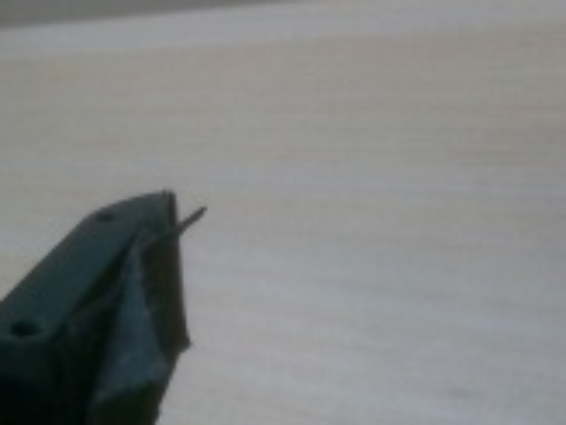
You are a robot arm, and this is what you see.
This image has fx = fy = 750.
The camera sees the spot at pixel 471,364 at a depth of 14.6 cm.
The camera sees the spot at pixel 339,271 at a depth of 17.2 cm.
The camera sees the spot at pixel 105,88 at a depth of 26.0 cm.
